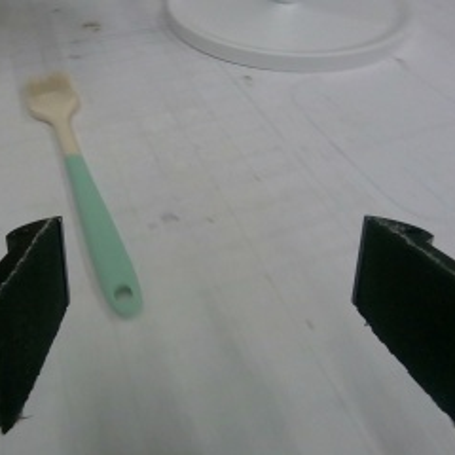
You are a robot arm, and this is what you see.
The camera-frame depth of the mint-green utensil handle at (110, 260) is 19 centimetres.
